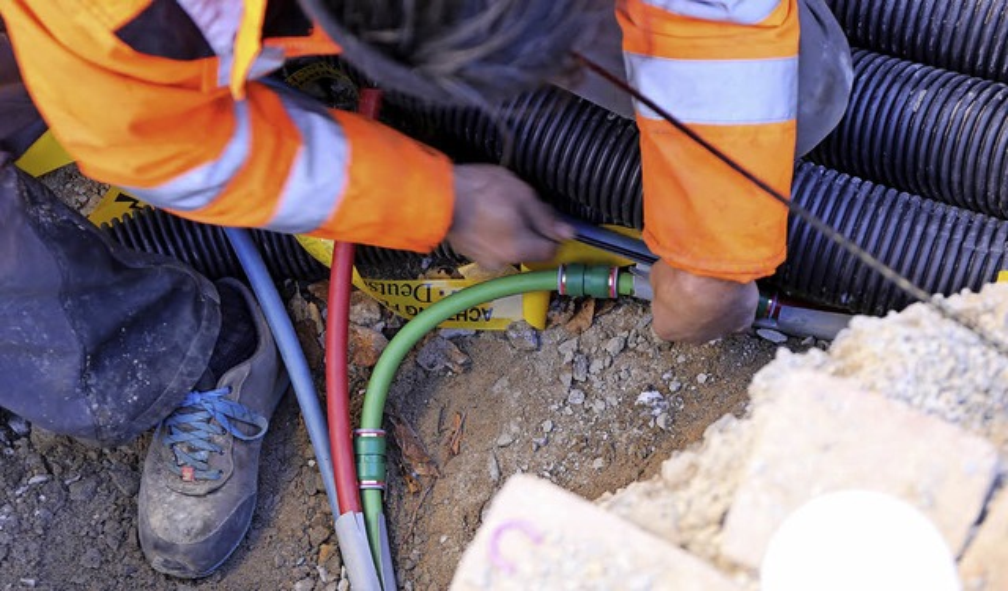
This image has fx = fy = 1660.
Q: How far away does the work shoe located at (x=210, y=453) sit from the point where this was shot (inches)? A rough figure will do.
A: 63 inches
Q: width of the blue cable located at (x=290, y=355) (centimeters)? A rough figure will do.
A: 2 centimeters
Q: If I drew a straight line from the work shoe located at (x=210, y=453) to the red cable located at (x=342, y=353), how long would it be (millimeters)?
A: 161 millimeters
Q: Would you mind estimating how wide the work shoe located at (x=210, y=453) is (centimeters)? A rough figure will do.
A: 10 centimeters
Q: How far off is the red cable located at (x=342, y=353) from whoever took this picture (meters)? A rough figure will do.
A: 1.60 meters
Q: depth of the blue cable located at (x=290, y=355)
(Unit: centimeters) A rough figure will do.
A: 163 centimeters
